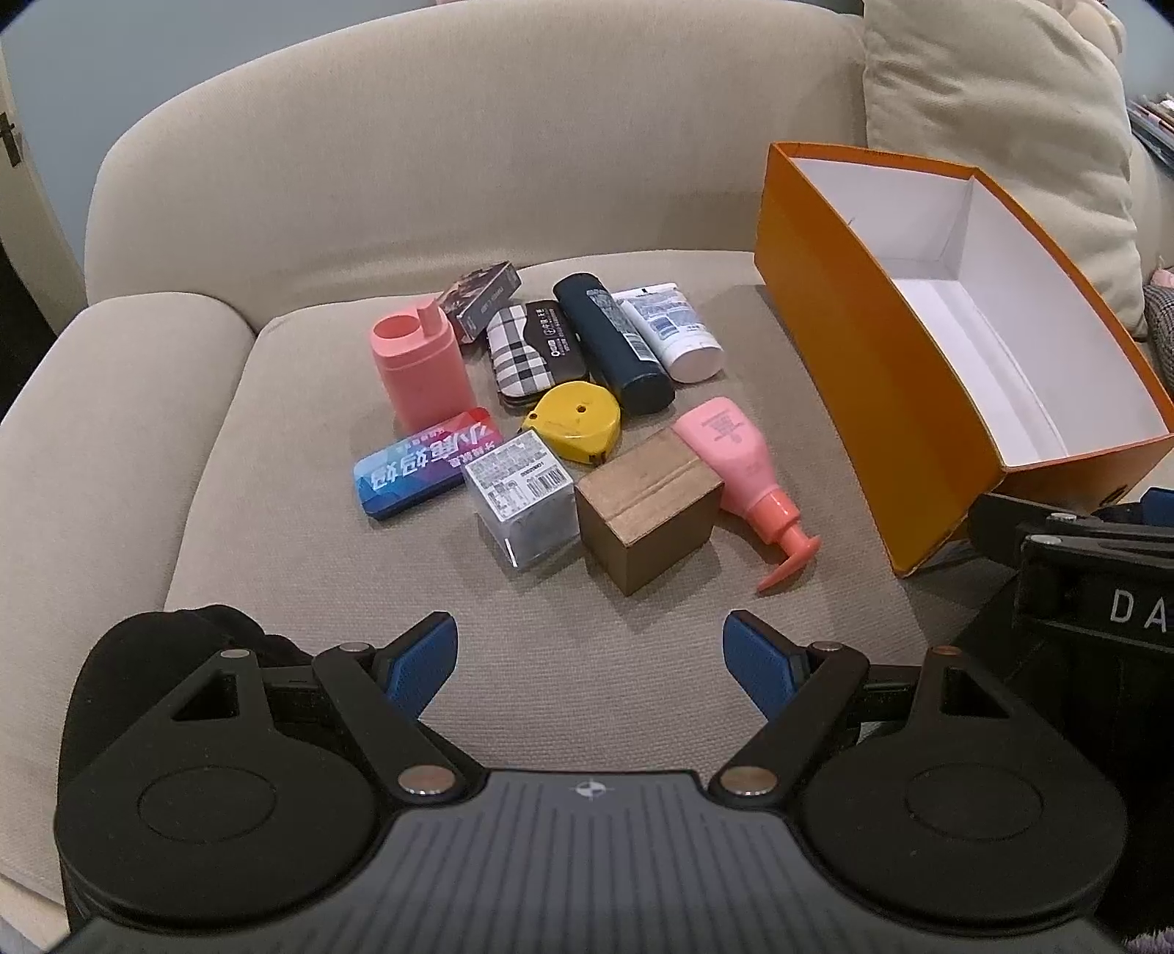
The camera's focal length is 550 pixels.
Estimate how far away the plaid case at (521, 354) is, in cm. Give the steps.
Real size ≈ 5.7 cm
Edges: (492, 365), (574, 336)
Apparent size = √((574 - 492)² + (365 - 336)²) = 87 px
Depth = focal length × real size / apparent size = 550 × 5.7 / 87 = 36.0 cm
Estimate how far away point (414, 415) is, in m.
0.312
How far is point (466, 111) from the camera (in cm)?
40.4
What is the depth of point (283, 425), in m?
0.360
